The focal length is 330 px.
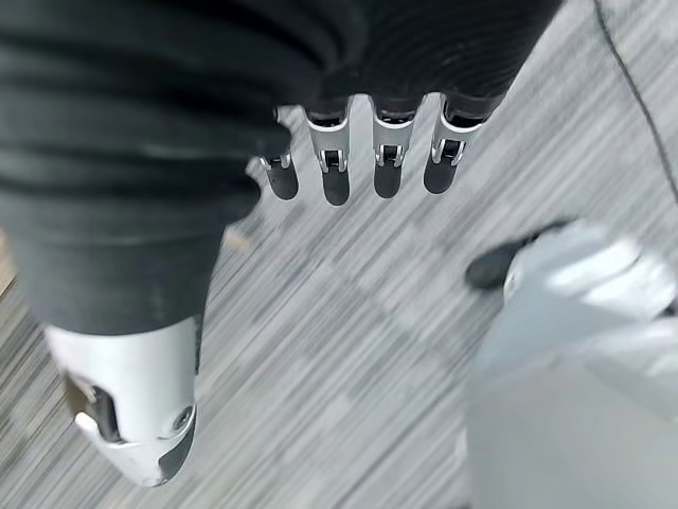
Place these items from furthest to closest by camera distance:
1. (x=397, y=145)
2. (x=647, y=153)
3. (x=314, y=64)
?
(x=647, y=153) > (x=397, y=145) > (x=314, y=64)

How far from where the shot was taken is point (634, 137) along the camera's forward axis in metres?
0.56

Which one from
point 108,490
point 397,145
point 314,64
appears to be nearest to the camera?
point 314,64

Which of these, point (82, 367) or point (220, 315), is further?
point (220, 315)

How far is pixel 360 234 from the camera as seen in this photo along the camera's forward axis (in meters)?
0.63

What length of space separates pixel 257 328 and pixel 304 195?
0.908 feet

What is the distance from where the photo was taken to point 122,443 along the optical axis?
0.239 ft

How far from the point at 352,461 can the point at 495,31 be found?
67.1 centimetres

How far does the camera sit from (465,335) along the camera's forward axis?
0.58 meters

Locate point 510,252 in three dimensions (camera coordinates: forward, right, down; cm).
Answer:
(57.7, 32.3, -2.9)

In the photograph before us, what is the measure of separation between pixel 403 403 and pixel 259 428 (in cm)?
27.9

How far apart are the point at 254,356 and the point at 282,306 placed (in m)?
0.11

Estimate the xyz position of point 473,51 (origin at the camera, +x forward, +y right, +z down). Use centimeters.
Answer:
(6.8, 3.1, -4.4)

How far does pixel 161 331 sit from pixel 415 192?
0.61m

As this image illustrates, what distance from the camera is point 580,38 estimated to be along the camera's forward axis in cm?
58.2

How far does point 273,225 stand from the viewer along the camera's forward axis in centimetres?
66.6

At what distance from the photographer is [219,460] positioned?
2.161 feet

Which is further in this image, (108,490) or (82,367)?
(108,490)

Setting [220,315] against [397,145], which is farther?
[220,315]

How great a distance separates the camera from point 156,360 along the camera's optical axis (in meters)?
0.07

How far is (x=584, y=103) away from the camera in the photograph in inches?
22.58

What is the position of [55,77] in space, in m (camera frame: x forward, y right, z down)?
(0.039, -0.031, -0.022)

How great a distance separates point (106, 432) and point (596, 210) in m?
0.71
